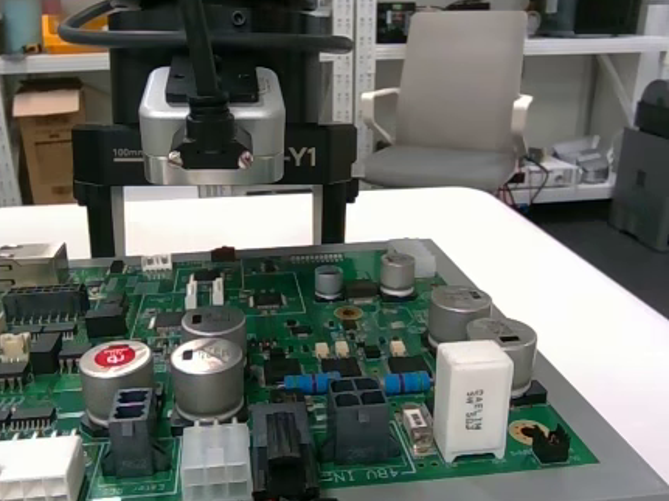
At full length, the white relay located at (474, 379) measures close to 2.5 cm.
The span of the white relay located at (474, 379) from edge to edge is 1.7 cm.
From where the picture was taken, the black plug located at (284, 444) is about 12.2 cm away.
